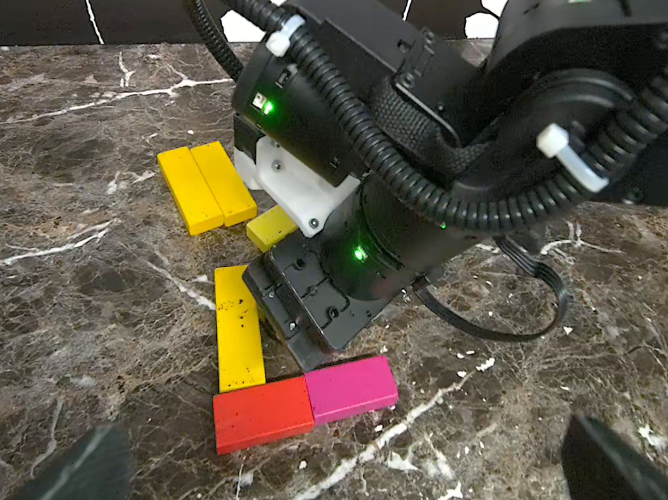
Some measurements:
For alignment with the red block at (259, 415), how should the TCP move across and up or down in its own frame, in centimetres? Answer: left by 5.0 cm, then down by 15.9 cm
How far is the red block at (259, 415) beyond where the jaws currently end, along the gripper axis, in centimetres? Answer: approx. 12.7 cm
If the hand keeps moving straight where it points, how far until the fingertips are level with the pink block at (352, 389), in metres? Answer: approx. 0.147 m
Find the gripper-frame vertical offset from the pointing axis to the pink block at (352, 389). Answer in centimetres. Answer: down by 16.1 cm
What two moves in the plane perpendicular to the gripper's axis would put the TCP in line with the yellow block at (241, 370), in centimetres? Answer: left by 6.5 cm, then down by 14.9 cm
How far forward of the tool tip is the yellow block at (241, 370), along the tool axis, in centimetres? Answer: approx. 15.1 cm
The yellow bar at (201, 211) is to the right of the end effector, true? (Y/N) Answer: N
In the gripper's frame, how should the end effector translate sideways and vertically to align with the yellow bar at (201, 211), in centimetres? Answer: left by 11.7 cm, then down by 10.4 cm
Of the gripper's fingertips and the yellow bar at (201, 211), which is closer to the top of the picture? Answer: the yellow bar at (201, 211)
